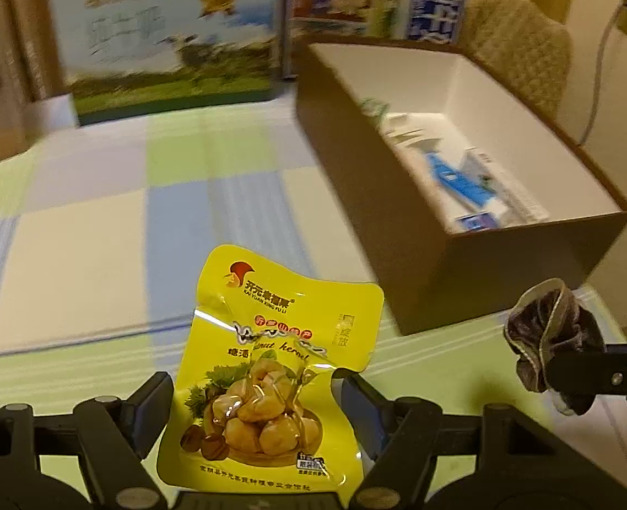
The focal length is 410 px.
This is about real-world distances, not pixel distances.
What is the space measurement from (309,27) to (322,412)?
1.823ft

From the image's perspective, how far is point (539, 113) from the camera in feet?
1.349

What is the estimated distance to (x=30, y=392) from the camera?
243 mm

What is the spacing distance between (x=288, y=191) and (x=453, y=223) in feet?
0.592

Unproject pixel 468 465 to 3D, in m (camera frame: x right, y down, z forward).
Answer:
(0.115, 0.146, 0.252)

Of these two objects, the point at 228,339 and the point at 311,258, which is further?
the point at 311,258

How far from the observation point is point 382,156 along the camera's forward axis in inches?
12.15

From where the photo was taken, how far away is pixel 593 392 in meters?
0.151

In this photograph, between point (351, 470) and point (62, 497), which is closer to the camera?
point (62, 497)

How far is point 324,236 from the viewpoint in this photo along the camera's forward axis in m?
0.389

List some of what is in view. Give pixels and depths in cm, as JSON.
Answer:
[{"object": "yellow chestnut snack pouch", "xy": [270, 373], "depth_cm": 14.4}, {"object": "blue milk carton box", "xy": [171, 64], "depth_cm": 46.0}, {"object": "checked tablecloth", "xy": [77, 241], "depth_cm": 34.5}]

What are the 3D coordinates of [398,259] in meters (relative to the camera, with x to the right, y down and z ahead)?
(0.065, 0.003, 0.311)

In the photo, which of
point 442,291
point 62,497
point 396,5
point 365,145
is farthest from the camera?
point 396,5

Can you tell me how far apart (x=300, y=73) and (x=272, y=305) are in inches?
14.91

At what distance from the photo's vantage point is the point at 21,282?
0.999 ft

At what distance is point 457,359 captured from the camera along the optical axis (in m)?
0.316

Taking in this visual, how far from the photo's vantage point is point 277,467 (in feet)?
0.419

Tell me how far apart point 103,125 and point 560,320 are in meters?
0.539
